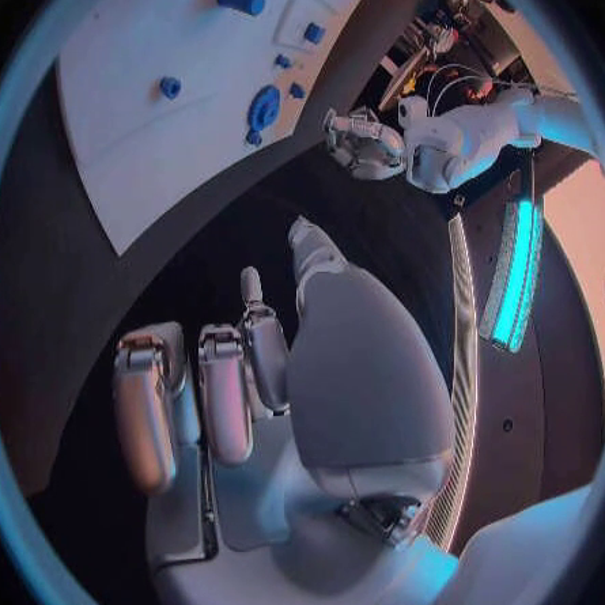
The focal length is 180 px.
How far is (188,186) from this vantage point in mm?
205

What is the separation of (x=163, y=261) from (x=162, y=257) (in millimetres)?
11

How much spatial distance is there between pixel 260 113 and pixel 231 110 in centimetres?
5.1

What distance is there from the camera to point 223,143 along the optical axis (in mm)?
208

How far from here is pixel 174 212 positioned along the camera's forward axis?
0.222 meters

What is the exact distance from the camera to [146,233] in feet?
0.608

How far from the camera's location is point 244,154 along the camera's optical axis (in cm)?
27.0

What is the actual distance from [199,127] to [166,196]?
0.258ft

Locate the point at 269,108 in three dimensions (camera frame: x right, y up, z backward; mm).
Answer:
(-47, 228, -209)

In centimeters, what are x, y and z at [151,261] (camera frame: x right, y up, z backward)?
(-23.6, 5.2, -22.8)

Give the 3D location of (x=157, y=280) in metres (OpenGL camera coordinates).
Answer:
(-0.256, 0.032, -0.263)

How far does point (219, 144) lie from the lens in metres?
0.203

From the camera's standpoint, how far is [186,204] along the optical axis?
0.783ft

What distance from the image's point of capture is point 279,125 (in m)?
0.296

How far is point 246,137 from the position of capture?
24.0 centimetres
